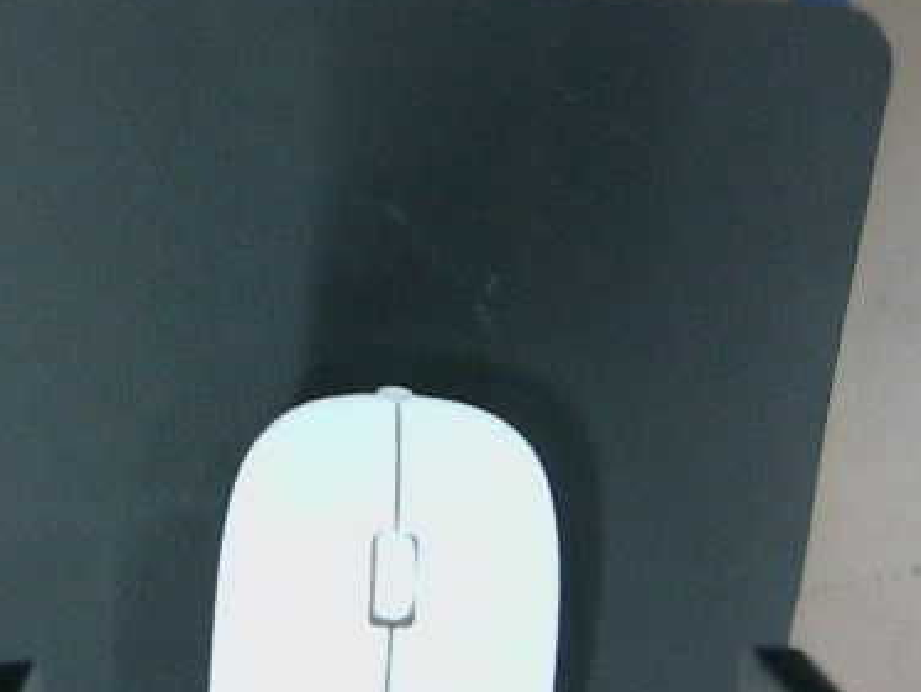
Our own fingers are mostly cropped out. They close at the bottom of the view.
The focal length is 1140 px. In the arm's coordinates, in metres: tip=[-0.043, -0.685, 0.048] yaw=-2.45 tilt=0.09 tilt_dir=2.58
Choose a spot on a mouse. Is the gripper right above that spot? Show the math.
Mouse: pixel (386, 624)
Going straight down, the gripper lands at: (370, 601)
Offset right in the picture ≈ 0.003 m
Offset up in the picture ≈ -0.004 m
Picture right, in the arm's axes = (cos(yaw), sin(yaw)) = (cos(-2.45), sin(-2.45)) = (-0.770, -0.638)
Picture up, in the arm's axes = (-sin(yaw), cos(yaw)) = (0.638, -0.770)
Move = offset right × picture right + offset up × picture up = 0.003 × (-0.770, -0.638) + (-0.004) × (0.638, -0.770) = (-0.005, 0.001) m
Target = tip + move = (-0.043, -0.685) + (-0.005, 0.001) = (-0.048, -0.684) m
Distance to move = √((-0.005)² + 0.001²) = 0.005 m
Lined up (within 0.02 m)? 0.005 < 0.02, so yes
